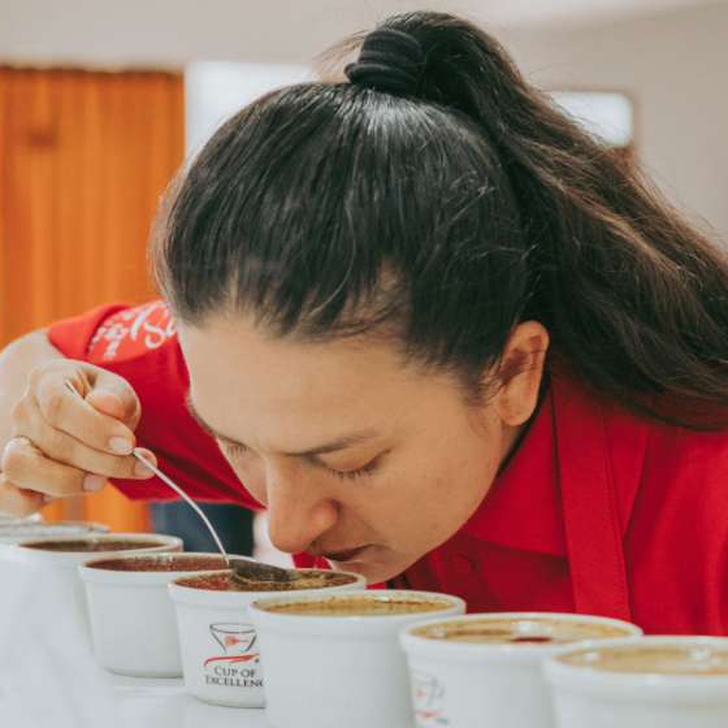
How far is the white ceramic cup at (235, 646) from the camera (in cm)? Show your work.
Opposite edges: (168, 585), (365, 585)
Real size ≈ 13.8 cm
Size in pixels = 365 − 168 = 197 px
Focal length ≈ 1130 px
Depth = focal length × real size / size in pixels = 1130 × 13.8 / 197 = 79.2 cm
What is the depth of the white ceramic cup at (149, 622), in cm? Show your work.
Opposite edges: (79, 569), (226, 569)
Real size ≈ 11.7 cm
Size in pixels = 226 − 79 = 147 px
Depth = focal length × real size / size in pixels = 1130 × 11.7 / 147 = 89.9 cm
